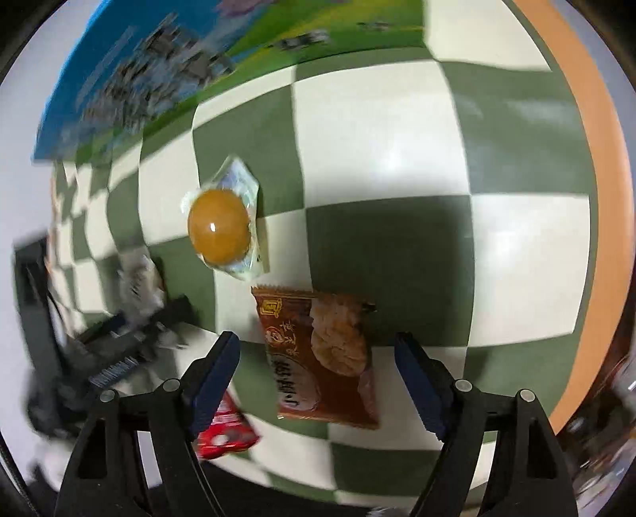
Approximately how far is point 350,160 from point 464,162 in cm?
5.3

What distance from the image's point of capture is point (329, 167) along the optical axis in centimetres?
10.7

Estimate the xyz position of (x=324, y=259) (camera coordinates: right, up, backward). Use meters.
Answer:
(0.004, 0.005, -0.119)

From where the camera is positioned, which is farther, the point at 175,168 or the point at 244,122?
the point at 175,168

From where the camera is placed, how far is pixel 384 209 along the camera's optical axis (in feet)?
0.339

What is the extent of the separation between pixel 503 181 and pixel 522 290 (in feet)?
0.165

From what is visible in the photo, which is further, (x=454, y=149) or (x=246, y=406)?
(x=246, y=406)

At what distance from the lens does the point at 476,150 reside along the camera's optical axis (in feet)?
0.267

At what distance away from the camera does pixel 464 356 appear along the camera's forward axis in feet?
0.329

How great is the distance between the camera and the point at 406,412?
0.388ft

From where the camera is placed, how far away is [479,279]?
0.301 feet

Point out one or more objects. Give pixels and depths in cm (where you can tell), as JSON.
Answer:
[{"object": "brown biscuit packet", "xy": [322, 358], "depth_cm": 12.6}, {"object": "clear-wrapped golden round cake", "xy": [221, 231]}]

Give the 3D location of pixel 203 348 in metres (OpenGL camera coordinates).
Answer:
(-0.090, -0.062, -0.175)

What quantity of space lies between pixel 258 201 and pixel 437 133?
0.097 metres

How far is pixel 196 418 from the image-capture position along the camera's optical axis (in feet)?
0.200

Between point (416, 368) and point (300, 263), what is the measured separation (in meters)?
0.074

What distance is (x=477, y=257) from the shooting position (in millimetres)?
91

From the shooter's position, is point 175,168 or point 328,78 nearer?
point 328,78
